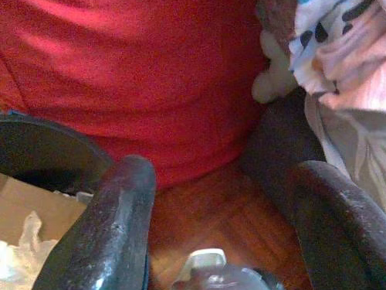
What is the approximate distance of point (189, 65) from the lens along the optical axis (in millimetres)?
422

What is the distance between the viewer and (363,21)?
279 millimetres

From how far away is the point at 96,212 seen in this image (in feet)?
0.22

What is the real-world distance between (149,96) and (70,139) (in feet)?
0.37

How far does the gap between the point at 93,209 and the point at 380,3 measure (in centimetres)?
29.5

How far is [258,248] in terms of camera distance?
59.2 centimetres

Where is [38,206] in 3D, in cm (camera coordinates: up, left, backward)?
(-8.8, 21.9, -43.9)

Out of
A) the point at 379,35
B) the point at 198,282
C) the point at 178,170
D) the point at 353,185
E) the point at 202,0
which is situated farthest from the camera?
the point at 178,170

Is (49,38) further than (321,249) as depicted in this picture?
Yes

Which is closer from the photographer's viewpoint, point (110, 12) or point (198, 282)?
point (198, 282)

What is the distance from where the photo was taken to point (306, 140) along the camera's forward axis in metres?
0.44

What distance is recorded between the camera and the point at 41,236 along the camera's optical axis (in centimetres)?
42.7

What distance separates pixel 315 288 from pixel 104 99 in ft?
1.11

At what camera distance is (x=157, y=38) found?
354 millimetres

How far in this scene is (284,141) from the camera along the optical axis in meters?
0.47

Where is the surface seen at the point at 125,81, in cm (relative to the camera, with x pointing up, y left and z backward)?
(7.5, 8.1, -37.3)

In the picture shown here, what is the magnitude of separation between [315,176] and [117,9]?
0.901 feet

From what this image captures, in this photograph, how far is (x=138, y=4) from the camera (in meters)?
0.31

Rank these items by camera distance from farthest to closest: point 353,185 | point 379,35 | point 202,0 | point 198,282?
point 202,0 > point 379,35 > point 198,282 > point 353,185

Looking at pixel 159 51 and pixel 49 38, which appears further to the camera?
pixel 159 51

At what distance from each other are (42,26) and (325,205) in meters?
0.28

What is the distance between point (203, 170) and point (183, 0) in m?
0.36

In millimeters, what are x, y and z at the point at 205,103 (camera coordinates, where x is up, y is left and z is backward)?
(68, -20, -512)
